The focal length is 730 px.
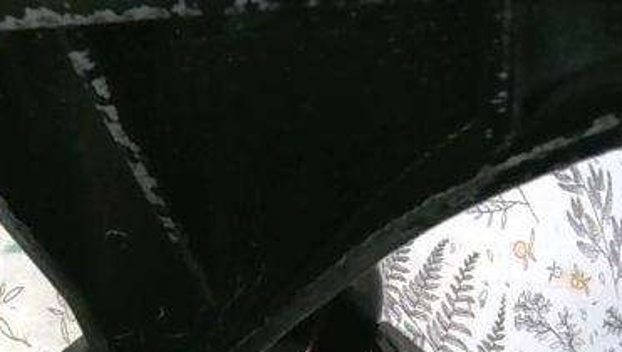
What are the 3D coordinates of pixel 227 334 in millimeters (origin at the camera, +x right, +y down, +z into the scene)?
(-12, 23, 103)

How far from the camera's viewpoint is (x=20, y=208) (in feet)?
0.300

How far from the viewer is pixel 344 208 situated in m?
0.086

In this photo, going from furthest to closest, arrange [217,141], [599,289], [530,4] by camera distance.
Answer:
1. [599,289]
2. [217,141]
3. [530,4]

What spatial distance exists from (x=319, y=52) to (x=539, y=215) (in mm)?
348

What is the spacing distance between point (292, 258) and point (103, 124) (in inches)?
1.13

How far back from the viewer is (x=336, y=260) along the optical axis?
0.287 feet

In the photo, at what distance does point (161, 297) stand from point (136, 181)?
0.022 m

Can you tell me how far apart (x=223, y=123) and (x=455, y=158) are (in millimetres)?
27

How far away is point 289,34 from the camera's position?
0.077 metres

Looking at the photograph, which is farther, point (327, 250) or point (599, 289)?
point (599, 289)

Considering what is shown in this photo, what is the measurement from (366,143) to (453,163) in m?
0.011

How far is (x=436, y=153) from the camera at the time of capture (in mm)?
77

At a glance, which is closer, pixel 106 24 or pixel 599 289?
pixel 106 24

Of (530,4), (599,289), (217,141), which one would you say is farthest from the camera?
(599,289)

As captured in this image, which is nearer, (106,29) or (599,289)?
(106,29)

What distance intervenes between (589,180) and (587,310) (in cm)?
7.2

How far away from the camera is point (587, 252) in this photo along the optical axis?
41.2 centimetres

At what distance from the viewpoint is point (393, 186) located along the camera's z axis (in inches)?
3.20

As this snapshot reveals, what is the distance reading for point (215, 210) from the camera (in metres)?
0.092

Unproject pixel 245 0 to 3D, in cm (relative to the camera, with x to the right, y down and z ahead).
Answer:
(-0.6, -1.5, 6.3)

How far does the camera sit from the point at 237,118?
84mm

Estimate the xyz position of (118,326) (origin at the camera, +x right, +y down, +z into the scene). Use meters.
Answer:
(-0.030, 0.023, 0.109)
